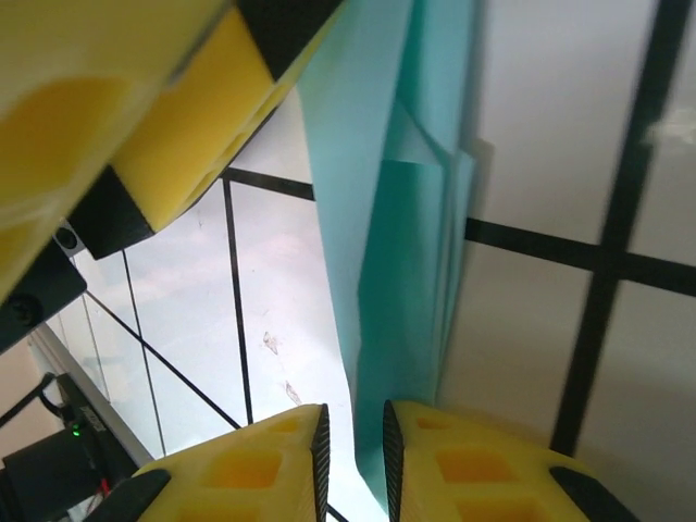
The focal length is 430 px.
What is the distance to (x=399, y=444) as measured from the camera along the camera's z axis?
0.076 meters

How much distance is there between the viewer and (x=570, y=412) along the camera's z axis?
0.233ft

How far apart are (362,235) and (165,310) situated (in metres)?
0.132

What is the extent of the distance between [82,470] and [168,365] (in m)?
0.224

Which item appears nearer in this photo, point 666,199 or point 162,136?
point 666,199

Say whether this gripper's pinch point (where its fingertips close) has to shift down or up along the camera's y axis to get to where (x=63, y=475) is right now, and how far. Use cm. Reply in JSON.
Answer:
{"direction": "down", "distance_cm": 13.3}

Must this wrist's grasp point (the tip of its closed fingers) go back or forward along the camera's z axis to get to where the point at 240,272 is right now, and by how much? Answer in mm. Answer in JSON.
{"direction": "forward", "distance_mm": 41}

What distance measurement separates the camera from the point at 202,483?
0.063 meters

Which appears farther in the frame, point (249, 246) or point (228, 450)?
point (249, 246)

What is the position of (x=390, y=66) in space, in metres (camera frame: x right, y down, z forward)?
(0.007, -0.034, 0.073)

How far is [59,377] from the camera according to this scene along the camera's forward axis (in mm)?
430

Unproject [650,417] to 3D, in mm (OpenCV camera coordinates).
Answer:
(45, 22, 63)

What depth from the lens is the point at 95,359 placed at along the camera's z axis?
12.59 inches

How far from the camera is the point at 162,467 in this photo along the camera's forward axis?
6.6 centimetres

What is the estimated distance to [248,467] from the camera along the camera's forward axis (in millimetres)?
72

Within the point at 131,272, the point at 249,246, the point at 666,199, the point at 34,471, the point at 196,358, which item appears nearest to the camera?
the point at 666,199

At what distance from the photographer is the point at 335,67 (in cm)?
8.1

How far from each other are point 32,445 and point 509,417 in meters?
0.415

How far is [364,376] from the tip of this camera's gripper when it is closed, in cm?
1.1

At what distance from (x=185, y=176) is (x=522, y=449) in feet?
0.253

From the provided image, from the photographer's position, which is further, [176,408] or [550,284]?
[176,408]

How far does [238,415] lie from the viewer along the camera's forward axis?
0.166 metres

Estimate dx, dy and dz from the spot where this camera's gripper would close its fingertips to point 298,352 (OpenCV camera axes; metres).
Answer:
(-0.016, -0.009, 0.031)

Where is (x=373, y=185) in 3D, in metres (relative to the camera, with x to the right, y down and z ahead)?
(0.005, -0.016, 0.084)

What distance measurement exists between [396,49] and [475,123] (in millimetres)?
18

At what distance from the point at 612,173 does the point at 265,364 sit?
0.368 feet

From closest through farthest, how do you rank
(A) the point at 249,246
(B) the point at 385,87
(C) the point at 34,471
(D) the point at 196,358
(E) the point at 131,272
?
(B) the point at 385,87 → (A) the point at 249,246 → (D) the point at 196,358 → (E) the point at 131,272 → (C) the point at 34,471
